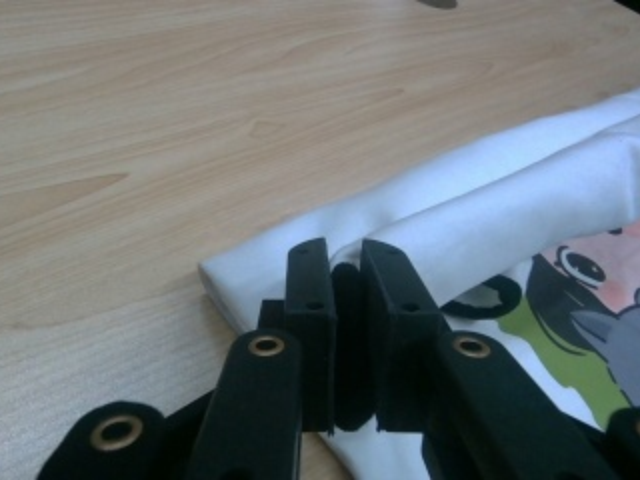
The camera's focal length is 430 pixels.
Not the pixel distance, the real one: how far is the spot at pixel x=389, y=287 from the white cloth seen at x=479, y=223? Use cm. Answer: 8.4 cm
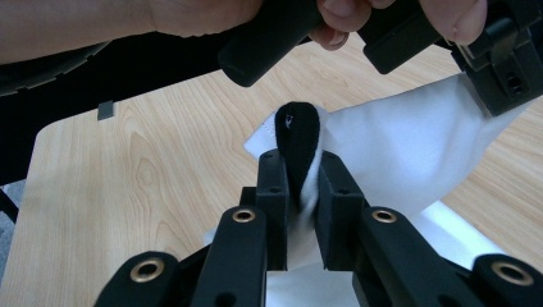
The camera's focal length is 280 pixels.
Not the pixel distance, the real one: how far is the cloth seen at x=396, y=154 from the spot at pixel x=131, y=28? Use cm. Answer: 12.6 cm
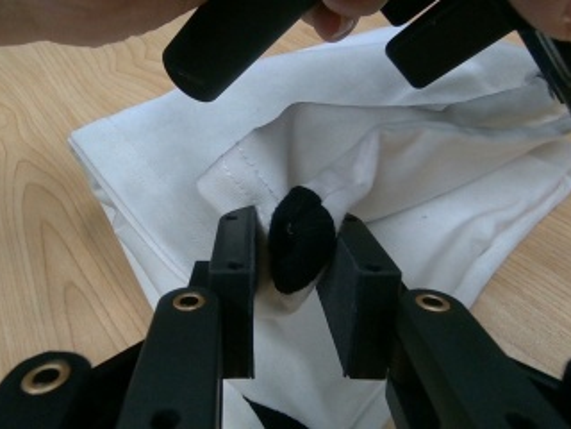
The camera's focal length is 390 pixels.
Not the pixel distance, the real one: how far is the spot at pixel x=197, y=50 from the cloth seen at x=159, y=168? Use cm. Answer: 7.1 cm
